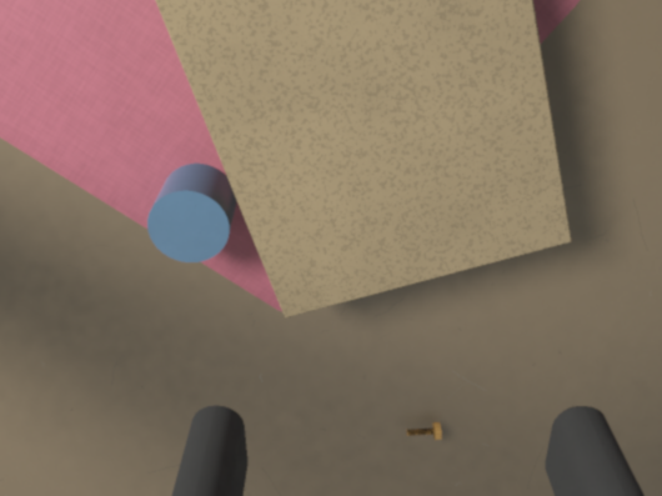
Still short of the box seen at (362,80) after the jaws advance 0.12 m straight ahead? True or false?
true
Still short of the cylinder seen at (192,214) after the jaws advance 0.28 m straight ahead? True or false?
false
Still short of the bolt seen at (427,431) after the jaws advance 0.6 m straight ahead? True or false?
false
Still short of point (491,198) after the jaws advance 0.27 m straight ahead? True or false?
false
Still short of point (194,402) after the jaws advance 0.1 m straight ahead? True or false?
true
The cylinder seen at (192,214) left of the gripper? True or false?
true
